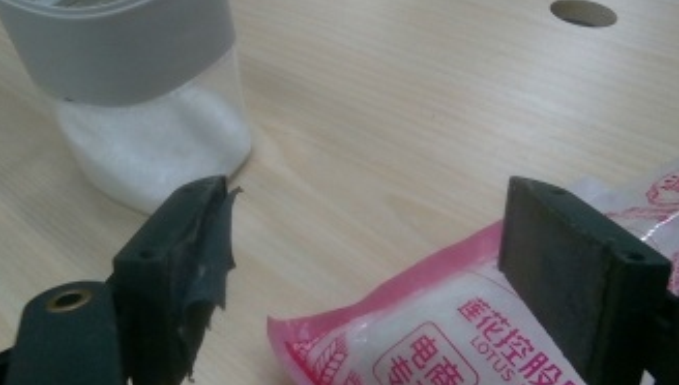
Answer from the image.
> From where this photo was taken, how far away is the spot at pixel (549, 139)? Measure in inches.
about 10.0 inches
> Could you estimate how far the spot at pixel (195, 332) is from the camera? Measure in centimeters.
about 7.6 centimeters
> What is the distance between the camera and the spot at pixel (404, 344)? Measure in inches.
about 5.2 inches
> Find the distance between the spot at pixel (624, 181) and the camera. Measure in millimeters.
about 235 millimeters
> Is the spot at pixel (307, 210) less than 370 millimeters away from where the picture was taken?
yes
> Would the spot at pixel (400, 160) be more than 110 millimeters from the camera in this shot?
yes
